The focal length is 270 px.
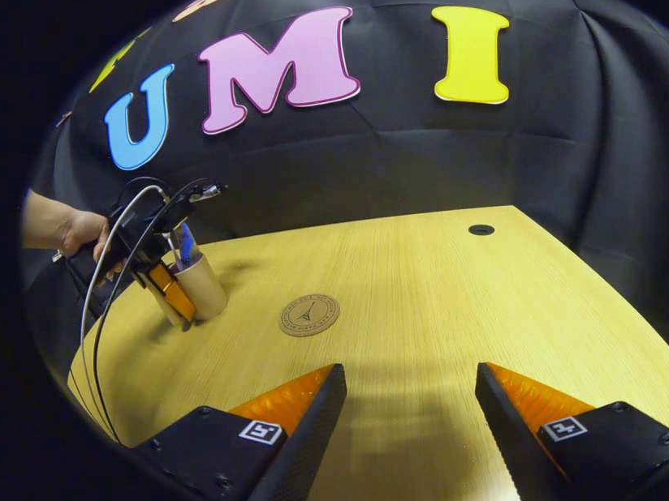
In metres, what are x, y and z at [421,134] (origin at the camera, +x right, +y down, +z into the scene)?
(0.168, -0.281, 0.476)

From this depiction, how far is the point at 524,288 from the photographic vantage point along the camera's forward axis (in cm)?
27.8

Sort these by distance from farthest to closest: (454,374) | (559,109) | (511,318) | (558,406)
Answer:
(559,109), (511,318), (454,374), (558,406)

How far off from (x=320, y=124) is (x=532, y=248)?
0.503 m

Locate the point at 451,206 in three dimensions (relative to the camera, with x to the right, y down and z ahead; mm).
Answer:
(273, -123, 569)

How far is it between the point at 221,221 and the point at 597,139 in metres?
1.061

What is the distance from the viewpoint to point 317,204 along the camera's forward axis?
24.75 inches

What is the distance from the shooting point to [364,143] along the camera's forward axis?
20.13 inches

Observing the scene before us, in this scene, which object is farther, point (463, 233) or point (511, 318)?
point (463, 233)

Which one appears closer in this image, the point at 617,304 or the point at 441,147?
the point at 617,304

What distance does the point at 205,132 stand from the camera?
0.522m

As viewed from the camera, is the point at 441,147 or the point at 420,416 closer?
the point at 420,416

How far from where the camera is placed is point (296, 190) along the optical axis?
612 mm

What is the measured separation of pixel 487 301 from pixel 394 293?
0.416 ft

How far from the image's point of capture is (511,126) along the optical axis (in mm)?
412

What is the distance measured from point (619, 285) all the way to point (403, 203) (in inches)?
25.86

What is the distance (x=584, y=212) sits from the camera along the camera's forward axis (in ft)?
1.415

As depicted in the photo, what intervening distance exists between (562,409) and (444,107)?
57.3 centimetres

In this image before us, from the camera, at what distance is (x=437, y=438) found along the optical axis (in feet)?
0.480

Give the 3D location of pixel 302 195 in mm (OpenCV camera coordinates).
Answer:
(-82, -148, 619)

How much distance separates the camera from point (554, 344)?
7.24 inches

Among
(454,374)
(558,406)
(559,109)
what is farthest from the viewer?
(559,109)

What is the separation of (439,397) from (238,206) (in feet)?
2.162
